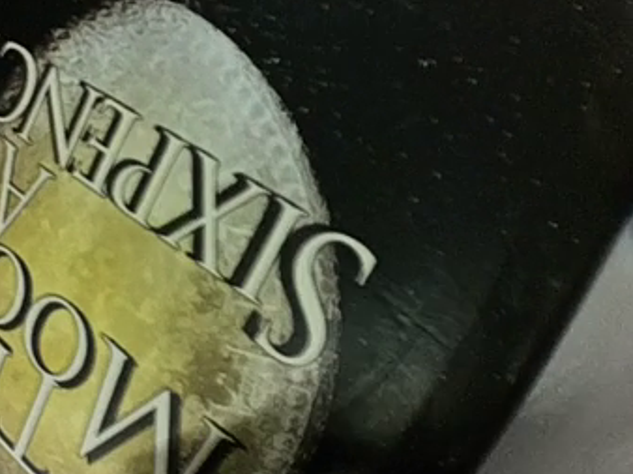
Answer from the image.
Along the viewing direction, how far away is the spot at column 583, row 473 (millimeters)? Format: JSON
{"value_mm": 94}
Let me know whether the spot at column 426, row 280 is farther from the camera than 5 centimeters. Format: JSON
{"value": true}
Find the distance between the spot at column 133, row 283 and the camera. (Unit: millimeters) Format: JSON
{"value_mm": 102}
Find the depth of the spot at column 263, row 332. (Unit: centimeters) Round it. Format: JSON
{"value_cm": 9}
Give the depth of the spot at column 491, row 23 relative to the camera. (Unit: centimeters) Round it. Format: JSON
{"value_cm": 8}
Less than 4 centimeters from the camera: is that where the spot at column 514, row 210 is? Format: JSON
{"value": false}
